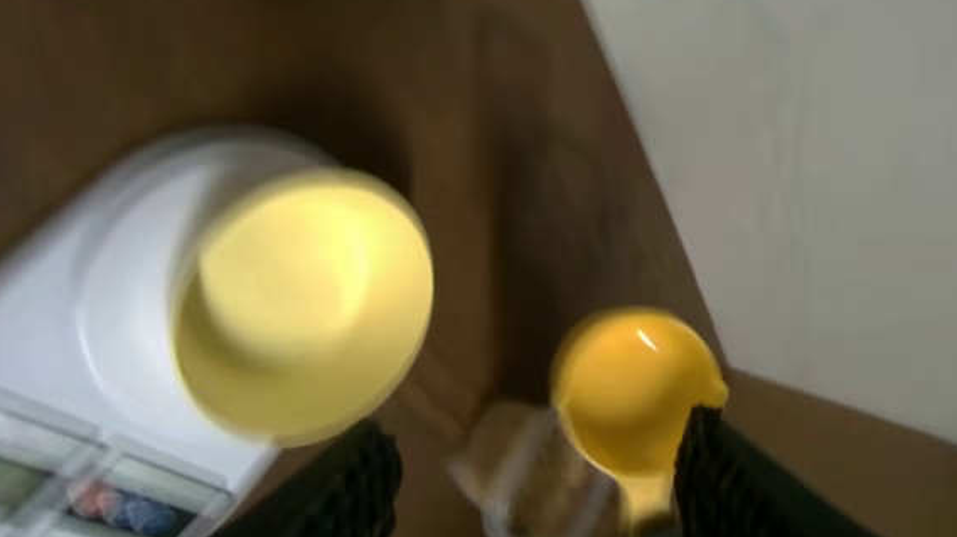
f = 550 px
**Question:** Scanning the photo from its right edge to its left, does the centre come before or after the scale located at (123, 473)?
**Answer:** Before

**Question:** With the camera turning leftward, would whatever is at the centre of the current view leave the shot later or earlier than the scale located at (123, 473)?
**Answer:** Earlier

